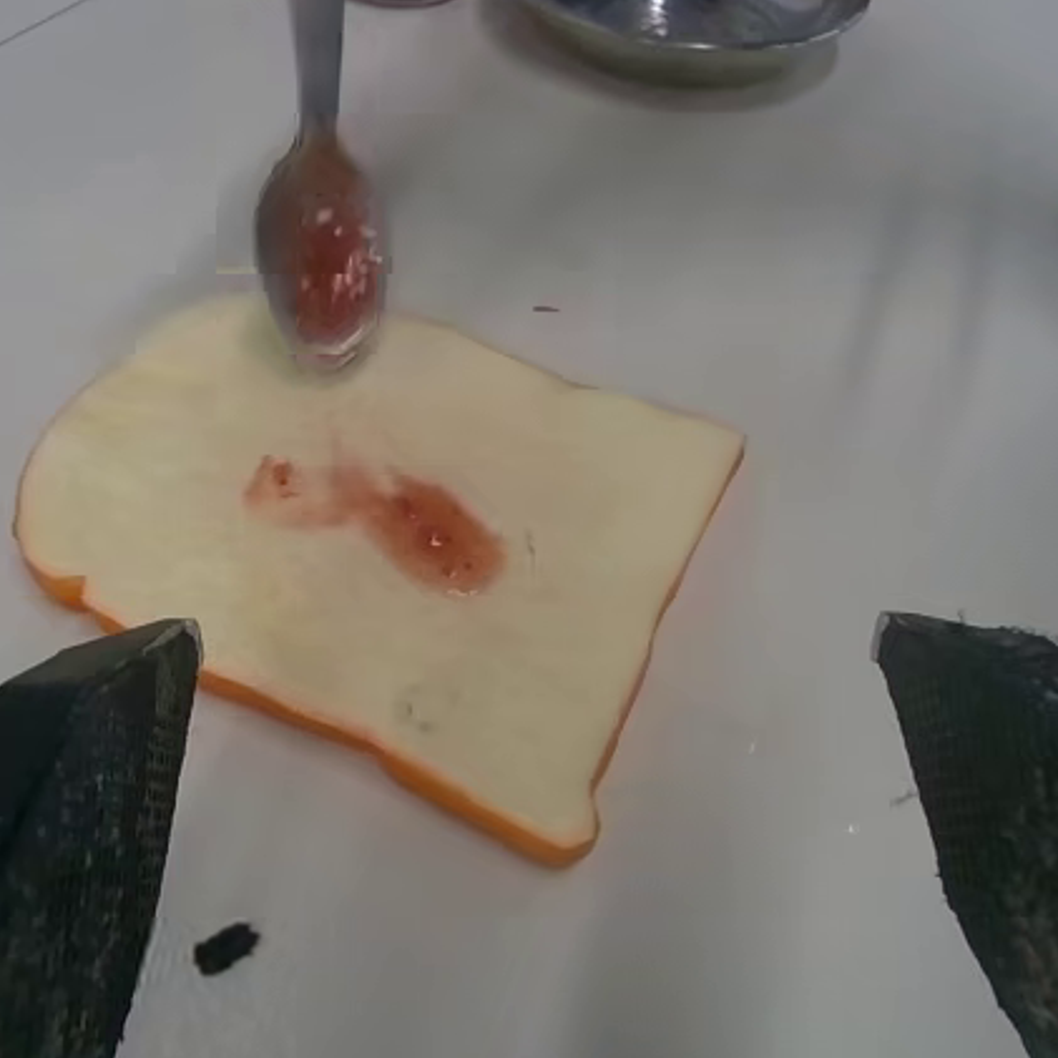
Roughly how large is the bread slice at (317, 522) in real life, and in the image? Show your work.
Real size ≈ 13.6 cm
Opposite edges: (56, 422), (650, 650)
Size in pixels = √((650 - 56)² + (650 - 422)²) = 636 px
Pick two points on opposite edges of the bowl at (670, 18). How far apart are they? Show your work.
Real size ≈ 11.3 cm
Opposite edges: (539, 18), (858, 18)
Size in pixels = 858 - 539 = 319 px
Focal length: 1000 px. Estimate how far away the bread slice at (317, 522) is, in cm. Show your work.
Distance = focal length · real size / size in pixels = 1000 · 13.6 / 636 = 21.4 cm
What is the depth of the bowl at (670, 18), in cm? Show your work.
Distance = focal length · real size / size in pixels = 1000 · 11.3 / 319 = 35.4 cm
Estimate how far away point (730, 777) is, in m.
0.186
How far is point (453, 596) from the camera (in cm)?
19.3
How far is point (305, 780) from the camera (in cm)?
18.1
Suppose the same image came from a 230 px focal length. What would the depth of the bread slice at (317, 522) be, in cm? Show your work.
Distance = focal length · real size / size in pixels = 230 · 13.6 / 636 = 4.9 cm
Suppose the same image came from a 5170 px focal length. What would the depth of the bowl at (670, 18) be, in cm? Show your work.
Distance = focal length · real size / size in pixels = 5170 · 11.3 / 319 = 183.1 cm
